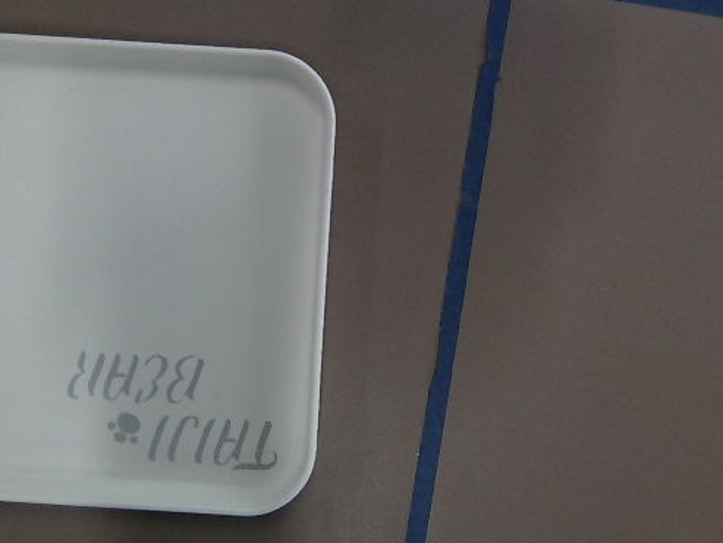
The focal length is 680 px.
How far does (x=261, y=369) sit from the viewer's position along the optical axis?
339mm

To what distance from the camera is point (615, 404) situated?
0.340 meters

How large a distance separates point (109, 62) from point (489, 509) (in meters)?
0.289

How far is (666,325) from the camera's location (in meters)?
0.336

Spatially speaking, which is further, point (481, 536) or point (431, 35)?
point (481, 536)

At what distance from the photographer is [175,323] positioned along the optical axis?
0.338 metres

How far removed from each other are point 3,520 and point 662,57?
15.70 inches

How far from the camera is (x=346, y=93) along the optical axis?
328 millimetres

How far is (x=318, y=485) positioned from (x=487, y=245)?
146 mm

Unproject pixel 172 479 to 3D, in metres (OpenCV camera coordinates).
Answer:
(-0.094, 0.103, 0.344)

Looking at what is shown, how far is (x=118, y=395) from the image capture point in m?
0.341

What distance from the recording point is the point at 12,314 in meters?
0.338

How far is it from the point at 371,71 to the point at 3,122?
180 mm

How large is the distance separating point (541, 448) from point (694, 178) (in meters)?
0.154

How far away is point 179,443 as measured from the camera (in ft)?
1.124

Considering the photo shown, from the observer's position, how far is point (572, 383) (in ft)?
1.114

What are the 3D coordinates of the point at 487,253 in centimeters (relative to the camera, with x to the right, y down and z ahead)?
(6.2, -0.9, 33.4)

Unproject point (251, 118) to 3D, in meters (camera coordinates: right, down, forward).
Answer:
(-0.053, -0.075, 0.328)

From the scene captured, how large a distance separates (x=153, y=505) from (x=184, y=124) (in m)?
0.188
